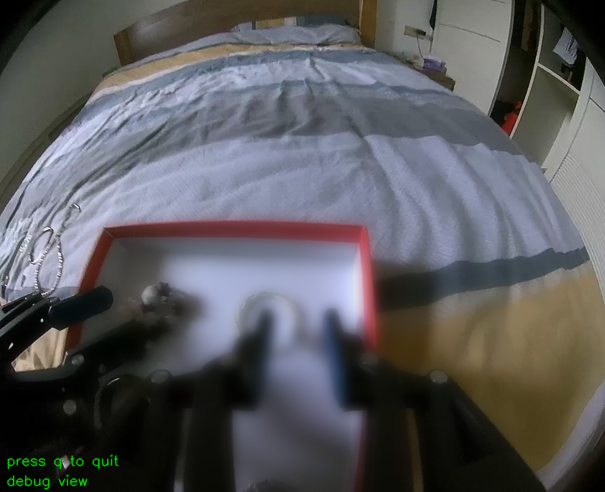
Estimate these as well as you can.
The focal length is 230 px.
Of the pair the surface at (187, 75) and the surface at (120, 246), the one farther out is the surface at (187, 75).
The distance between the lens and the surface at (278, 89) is 0.364 metres.
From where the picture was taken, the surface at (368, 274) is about 0.115 metres away.
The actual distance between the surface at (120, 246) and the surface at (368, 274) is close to 0.198 metres.
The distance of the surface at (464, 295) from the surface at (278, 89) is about 0.431 metres.
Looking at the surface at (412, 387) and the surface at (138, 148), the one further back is the surface at (138, 148).
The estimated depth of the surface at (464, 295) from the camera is 0.130 metres.
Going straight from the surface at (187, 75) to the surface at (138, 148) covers 0.590 metres.
